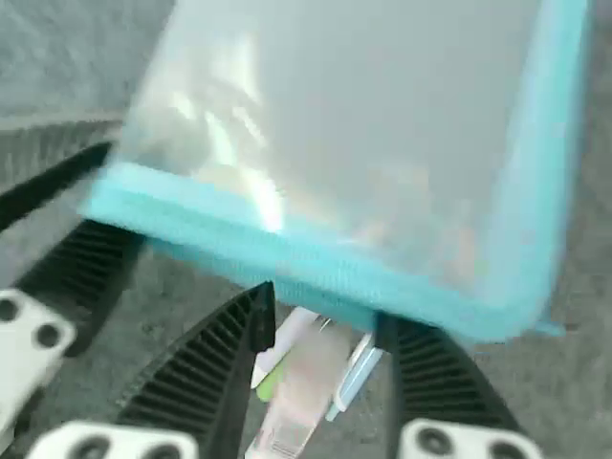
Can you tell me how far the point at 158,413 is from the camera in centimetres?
8.1

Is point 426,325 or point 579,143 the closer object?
point 426,325

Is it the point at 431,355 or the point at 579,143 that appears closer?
the point at 431,355

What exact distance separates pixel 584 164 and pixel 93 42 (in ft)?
0.809

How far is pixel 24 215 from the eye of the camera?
133 mm

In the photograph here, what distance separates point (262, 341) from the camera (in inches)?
4.59

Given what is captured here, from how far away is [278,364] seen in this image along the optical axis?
0.231 m

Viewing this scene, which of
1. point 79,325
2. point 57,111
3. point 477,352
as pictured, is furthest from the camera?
point 477,352

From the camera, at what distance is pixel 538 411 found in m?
0.250

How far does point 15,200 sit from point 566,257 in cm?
24.5

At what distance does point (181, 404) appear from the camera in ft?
0.276

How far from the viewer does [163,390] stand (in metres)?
0.087

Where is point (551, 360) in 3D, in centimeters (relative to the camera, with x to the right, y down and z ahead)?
(13.2, 7.4, 24.3)

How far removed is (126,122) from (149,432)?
0.103 m

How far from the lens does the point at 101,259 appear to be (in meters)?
0.119

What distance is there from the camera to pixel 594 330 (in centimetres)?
24.0

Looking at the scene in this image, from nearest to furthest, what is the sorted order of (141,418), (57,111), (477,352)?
(141,418) < (57,111) < (477,352)

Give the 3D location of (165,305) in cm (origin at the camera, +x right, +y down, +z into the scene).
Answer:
(-8.0, 4.1, 23.2)

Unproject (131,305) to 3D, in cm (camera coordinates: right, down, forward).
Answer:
(-9.9, 4.1, 23.2)

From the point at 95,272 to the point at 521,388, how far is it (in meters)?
0.233

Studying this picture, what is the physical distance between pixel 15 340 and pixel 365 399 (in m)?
0.191
